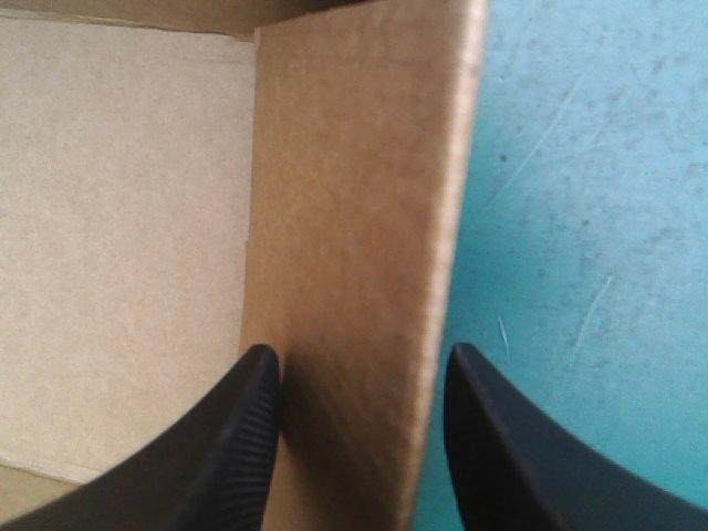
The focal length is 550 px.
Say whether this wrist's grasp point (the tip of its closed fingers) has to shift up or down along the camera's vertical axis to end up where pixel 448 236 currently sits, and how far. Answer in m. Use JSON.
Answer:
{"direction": "up", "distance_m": 0.033}

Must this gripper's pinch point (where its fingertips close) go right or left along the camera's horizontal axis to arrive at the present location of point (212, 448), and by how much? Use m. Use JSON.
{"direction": "left", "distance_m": 0.021}

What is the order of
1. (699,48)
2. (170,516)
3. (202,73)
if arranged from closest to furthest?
(170,516)
(699,48)
(202,73)

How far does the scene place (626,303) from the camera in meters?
0.169

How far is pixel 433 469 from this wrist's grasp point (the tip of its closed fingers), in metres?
0.089

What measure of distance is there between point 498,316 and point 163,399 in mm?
128

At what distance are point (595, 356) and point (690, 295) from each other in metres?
0.033

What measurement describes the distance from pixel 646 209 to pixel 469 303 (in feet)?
0.194

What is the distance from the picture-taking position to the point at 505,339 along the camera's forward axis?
179 mm

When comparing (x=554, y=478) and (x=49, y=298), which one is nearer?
(x=554, y=478)

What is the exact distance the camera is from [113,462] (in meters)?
0.218

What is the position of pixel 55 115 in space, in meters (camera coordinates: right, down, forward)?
(-0.106, -0.044, 0.196)

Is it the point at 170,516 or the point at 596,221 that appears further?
the point at 596,221

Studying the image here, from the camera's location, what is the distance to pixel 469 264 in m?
0.177

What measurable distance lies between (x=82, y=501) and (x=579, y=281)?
14.8cm

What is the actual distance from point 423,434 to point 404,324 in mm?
18

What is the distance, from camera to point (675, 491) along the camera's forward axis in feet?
0.578

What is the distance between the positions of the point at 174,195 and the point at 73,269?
51mm

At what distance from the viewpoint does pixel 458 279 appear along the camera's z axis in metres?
0.178

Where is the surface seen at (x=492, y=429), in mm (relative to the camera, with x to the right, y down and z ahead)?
(22, 30, 86)

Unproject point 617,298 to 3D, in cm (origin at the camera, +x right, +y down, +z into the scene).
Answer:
(8.1, 1.8, 16.9)

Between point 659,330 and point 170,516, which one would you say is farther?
point 659,330

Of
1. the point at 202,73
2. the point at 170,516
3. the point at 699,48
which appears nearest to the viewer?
the point at 170,516

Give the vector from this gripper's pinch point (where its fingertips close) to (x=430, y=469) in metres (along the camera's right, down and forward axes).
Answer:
(0.026, 0.048, 0.070)

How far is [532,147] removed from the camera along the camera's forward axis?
16.6cm

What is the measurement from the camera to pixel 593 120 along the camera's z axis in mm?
161

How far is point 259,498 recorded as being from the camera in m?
0.102
